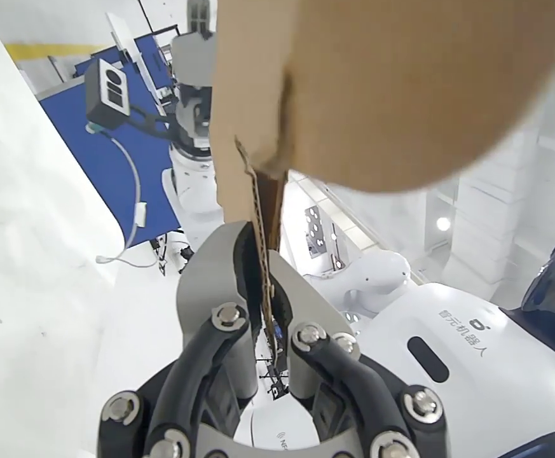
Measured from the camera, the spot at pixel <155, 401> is 7 centimeters away.
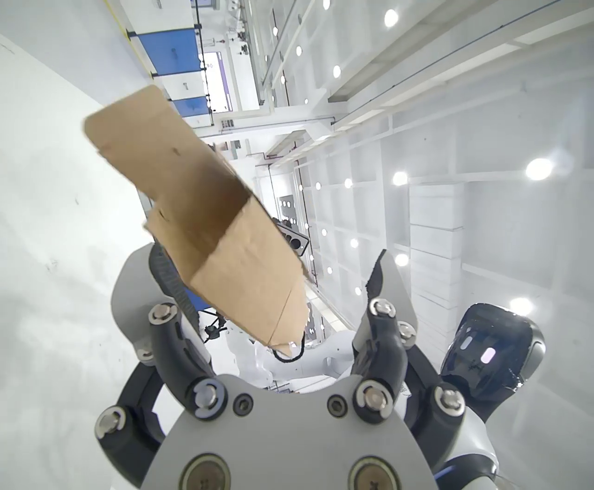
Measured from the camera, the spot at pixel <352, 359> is 61 centimeters away.
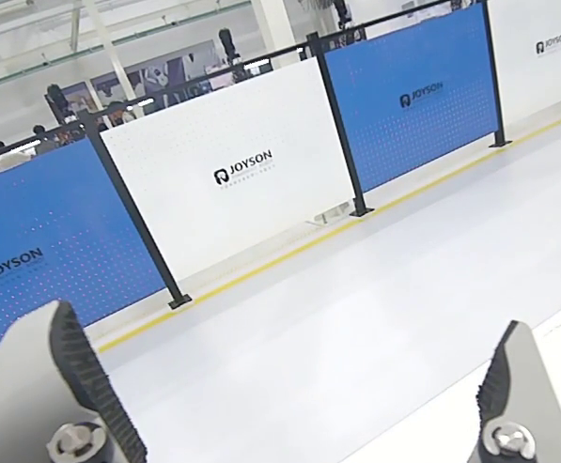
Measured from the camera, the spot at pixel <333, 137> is 307 centimeters away.
